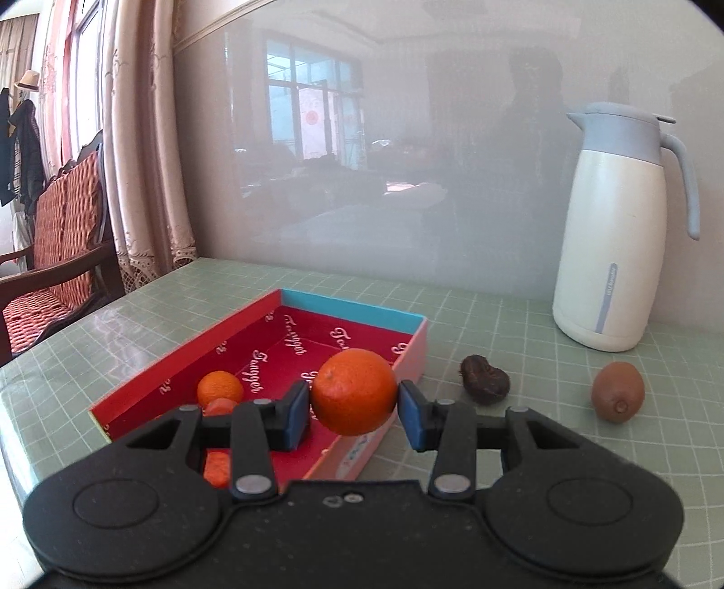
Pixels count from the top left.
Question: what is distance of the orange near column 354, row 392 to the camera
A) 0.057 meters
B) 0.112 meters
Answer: B) 0.112 meters

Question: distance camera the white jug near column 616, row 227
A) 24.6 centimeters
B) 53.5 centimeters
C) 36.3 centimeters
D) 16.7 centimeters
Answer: A) 24.6 centimeters

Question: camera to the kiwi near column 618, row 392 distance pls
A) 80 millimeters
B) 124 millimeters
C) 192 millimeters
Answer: C) 192 millimeters

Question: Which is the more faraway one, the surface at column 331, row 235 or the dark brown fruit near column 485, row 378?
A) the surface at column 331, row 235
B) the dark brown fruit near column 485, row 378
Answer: A) the surface at column 331, row 235

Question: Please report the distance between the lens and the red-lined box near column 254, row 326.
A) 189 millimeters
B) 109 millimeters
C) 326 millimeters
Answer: C) 326 millimeters

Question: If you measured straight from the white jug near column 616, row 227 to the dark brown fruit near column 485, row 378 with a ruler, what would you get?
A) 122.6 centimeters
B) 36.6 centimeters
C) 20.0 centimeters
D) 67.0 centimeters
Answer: C) 20.0 centimeters

